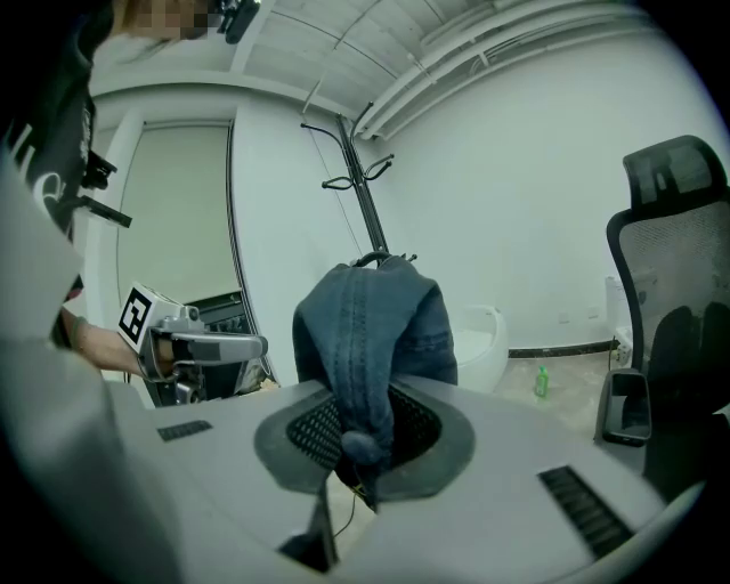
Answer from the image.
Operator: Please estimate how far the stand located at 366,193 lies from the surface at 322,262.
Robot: Around 24.1 inches.
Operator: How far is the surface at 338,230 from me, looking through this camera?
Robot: Around 47.3 inches.
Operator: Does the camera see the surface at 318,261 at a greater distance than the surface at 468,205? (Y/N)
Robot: N.
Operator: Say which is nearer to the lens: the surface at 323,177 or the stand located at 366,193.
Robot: The stand located at 366,193.
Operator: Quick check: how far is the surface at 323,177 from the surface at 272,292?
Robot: Around 37.7 inches.
